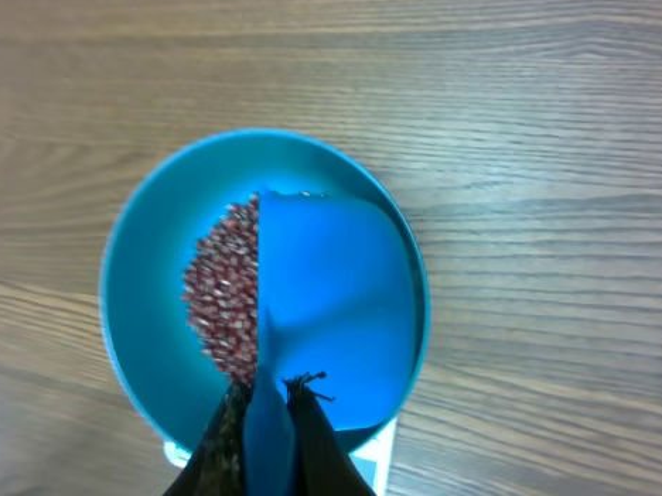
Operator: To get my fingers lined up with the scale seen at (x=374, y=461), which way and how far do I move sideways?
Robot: Right: 0.06 m.
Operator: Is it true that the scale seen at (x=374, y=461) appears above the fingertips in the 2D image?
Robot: No.
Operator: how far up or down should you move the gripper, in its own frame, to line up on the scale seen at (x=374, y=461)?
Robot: Down: 0.17 m.
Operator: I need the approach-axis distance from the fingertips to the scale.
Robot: 0.13 m.
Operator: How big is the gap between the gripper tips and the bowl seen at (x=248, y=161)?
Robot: 0.18 m.
